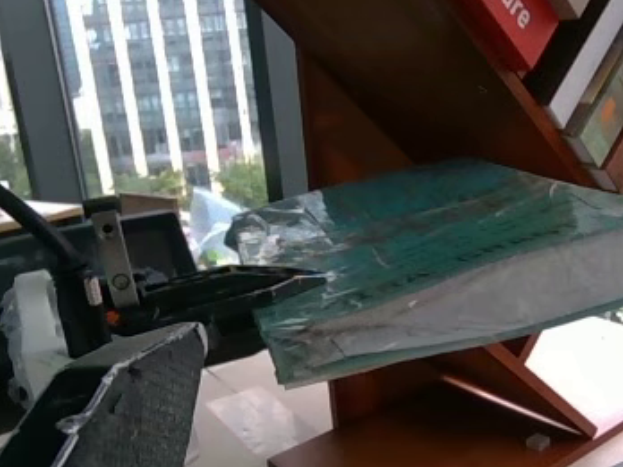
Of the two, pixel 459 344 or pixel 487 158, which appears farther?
pixel 487 158

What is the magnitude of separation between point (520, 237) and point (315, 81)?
0.797 feet

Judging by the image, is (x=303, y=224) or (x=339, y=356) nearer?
(x=339, y=356)

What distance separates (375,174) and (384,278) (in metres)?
0.25

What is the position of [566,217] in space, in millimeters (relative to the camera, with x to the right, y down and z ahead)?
(111, -7, 300)

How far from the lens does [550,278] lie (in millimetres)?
270

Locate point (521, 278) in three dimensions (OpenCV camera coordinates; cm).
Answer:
(8.2, 1.7, 26.8)

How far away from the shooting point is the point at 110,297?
0.28m

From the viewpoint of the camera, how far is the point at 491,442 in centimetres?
47.1

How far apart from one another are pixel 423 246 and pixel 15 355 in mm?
165

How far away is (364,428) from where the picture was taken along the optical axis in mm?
519

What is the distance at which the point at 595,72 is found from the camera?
40.2 cm

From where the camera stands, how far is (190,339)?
9.8cm

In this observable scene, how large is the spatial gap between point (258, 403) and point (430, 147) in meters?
0.27

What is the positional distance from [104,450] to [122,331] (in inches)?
8.15

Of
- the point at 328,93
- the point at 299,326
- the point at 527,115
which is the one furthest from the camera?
the point at 328,93

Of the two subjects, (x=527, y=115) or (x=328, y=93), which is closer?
(x=527, y=115)

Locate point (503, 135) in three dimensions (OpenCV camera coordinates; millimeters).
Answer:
(115, -59, 418)

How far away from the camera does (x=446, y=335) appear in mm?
263

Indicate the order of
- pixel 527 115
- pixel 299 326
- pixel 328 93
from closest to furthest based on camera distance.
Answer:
pixel 299 326
pixel 527 115
pixel 328 93

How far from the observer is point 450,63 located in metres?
0.39

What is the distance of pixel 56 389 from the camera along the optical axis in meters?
0.08

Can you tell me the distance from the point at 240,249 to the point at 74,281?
115 mm
